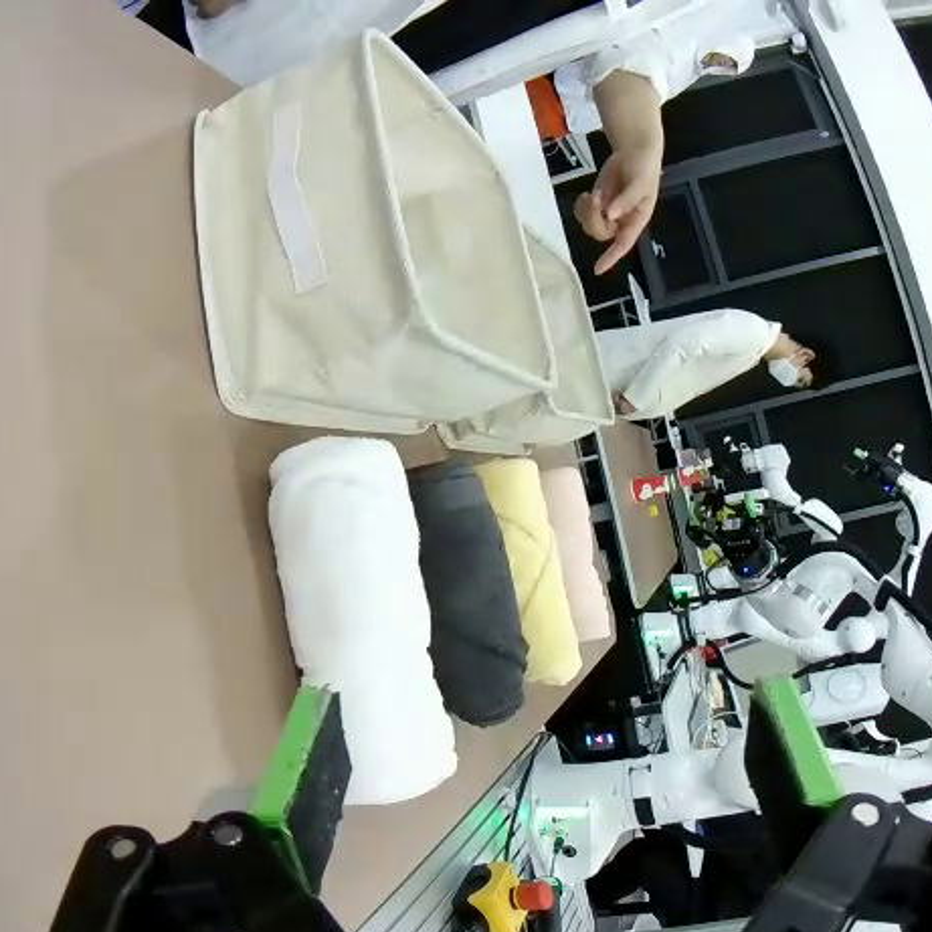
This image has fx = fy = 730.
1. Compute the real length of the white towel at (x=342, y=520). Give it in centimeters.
20.6
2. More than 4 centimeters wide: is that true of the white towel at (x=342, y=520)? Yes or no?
yes
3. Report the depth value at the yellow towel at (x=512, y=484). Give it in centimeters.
70.4
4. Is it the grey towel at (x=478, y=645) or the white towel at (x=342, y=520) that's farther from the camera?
grey towel
